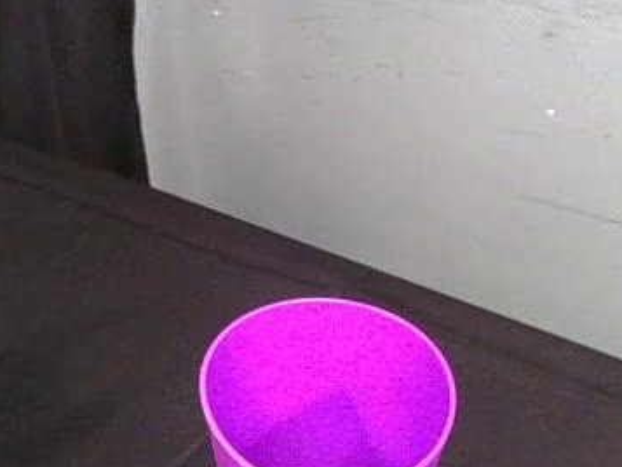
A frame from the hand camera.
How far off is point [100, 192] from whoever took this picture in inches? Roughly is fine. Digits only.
23

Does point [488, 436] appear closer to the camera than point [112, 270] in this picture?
Yes.

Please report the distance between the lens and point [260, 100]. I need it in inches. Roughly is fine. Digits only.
33

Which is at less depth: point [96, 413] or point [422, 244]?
point [96, 413]

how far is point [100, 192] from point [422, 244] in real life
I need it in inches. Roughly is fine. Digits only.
15

